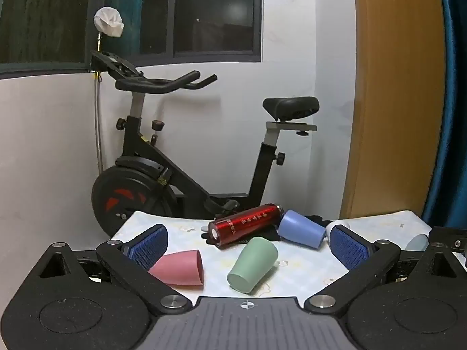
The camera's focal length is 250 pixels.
With the green cup at pixel 259,255 as the goal, is the required motion of the exercise bike at pixel 142,180 to the left or to the right in the image?
right
is the blue cup at pixel 298,229 less than 36 millimetres across
True or false?
False.
From the camera's point of view, does the exercise bike at pixel 142,180 need to move closer or farther to get to the green cup at pixel 259,255?
closer
Judging by depth from the camera, is the pink cup at pixel 182,269 closer or farther than the exercise bike at pixel 142,180?
closer
